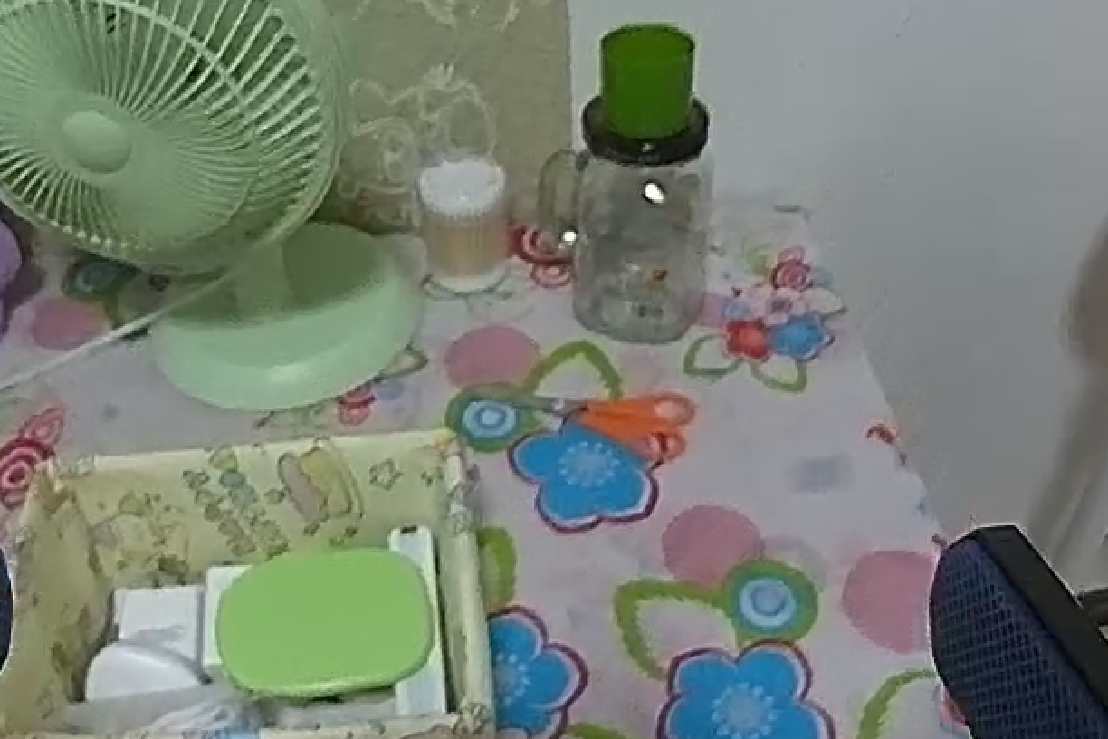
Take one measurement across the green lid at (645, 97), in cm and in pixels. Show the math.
Real span ~ 6.2 cm
Edge pixels: (644, 139), (648, 25)
Span in pixels = sqrt((648 - 644)**2 + (139 - 25)**2) = 114 px
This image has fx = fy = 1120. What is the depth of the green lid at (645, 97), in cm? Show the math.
Depth = focal length * real span / span in pixels = 1120 * 6.2 / 114 = 60.9 cm
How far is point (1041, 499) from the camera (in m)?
1.011
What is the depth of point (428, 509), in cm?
49.8
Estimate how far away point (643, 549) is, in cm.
53.8
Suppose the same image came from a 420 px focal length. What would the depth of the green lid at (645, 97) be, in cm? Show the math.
Depth = focal length * real span / span in pixels = 420 * 6.2 / 114 = 22.8 cm
